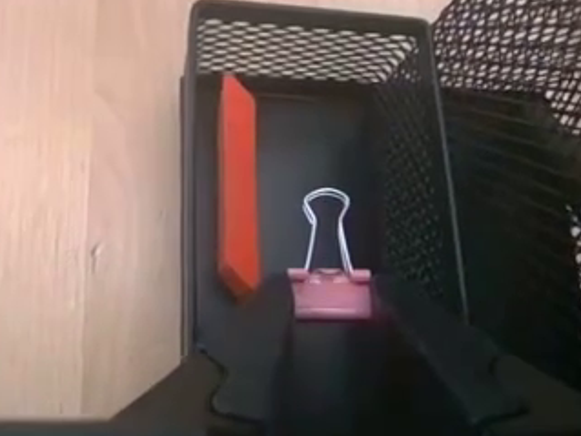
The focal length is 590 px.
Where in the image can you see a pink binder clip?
[326,276]

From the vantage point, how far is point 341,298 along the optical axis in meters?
0.101

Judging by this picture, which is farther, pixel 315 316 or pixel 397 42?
pixel 397 42

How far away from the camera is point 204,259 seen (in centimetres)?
13.4

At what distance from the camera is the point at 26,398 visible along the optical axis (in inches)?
4.91

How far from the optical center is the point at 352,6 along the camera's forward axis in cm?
16.8

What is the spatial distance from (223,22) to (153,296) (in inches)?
2.49

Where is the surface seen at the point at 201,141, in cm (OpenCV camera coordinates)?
(-2.2, -1.8, 14.1)

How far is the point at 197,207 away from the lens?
136mm

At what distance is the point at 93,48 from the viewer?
0.146 m

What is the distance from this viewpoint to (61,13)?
0.480ft

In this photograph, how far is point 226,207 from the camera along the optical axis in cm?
12.2

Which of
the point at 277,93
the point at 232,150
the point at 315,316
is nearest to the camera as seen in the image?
the point at 315,316

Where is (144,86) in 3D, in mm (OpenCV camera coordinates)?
(-37, -33, 147)

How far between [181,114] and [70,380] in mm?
64

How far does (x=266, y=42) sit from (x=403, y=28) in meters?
0.030

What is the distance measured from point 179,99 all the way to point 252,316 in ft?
0.255

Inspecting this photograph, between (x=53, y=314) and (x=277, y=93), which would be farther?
(x=277, y=93)

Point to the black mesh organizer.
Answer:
(305,53)
